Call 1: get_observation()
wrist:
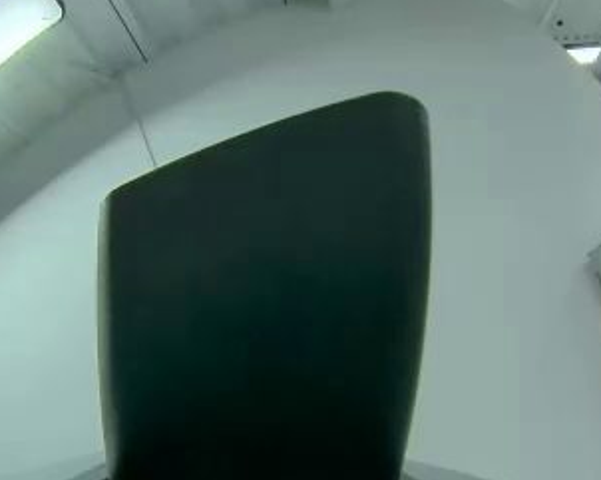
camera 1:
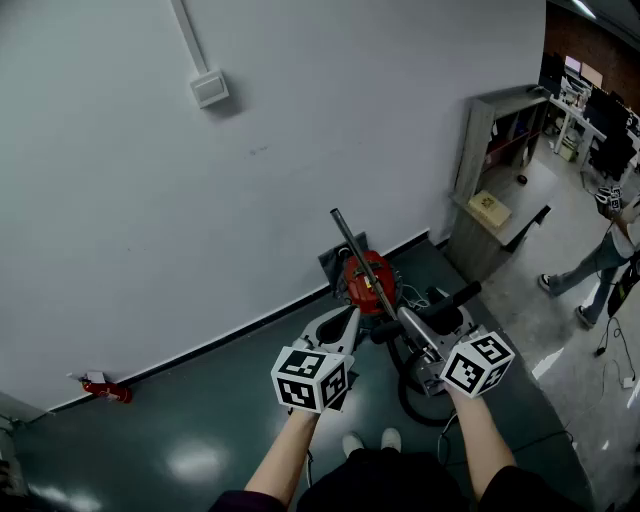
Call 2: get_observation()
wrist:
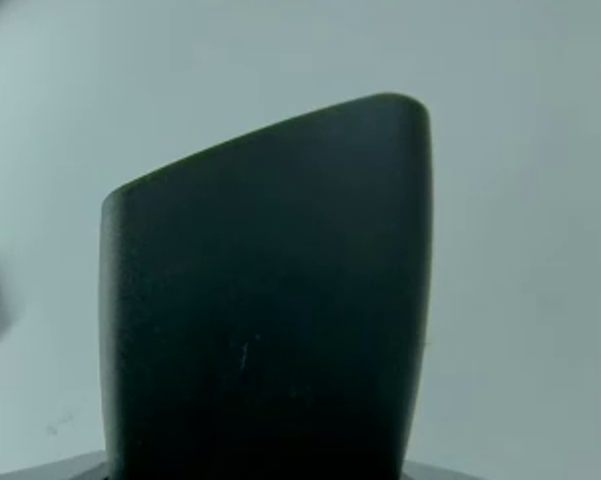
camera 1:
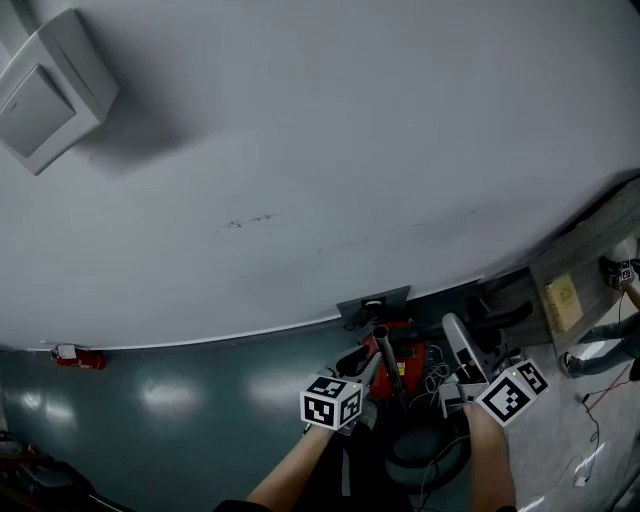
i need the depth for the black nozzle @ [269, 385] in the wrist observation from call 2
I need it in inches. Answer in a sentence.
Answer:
I'd estimate 2.4 inches.
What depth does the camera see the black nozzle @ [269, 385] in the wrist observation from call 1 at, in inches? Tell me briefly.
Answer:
Roughly 2.4 inches.
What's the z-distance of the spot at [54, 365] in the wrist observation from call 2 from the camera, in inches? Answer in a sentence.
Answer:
The camera is 10.0 inches from the spot at [54, 365] in the wrist observation from call 2.
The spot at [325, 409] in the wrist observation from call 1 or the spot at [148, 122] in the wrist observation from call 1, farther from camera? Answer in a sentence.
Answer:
I'd go with the spot at [148, 122] in the wrist observation from call 1.
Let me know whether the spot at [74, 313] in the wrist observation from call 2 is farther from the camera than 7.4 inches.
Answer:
Yes.
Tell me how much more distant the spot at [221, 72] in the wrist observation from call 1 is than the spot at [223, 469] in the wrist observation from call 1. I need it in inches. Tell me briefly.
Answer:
Just about 42.9 inches.
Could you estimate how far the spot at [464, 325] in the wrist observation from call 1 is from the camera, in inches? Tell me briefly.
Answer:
Depth: 28.5 inches.
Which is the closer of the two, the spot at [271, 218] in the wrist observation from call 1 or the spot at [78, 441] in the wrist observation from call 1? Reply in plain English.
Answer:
Should be the spot at [271, 218] in the wrist observation from call 1.
